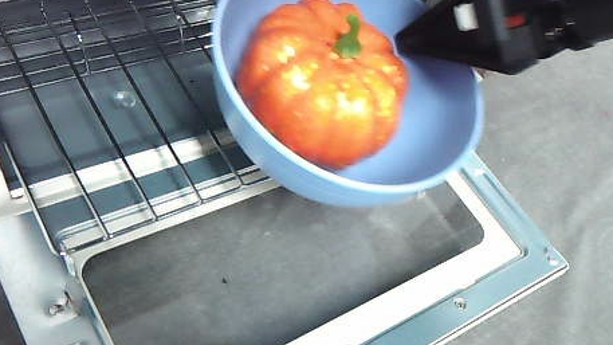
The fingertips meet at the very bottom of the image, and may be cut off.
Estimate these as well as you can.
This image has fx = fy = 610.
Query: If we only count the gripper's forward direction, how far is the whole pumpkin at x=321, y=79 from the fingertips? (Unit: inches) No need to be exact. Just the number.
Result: 7
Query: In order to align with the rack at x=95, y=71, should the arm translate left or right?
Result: left
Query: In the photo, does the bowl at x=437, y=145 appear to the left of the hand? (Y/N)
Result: N
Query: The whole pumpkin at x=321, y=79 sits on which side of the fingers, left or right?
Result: left
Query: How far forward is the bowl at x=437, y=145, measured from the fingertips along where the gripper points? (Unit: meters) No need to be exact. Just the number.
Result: 0.22
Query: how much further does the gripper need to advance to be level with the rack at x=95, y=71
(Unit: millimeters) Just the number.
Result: 286
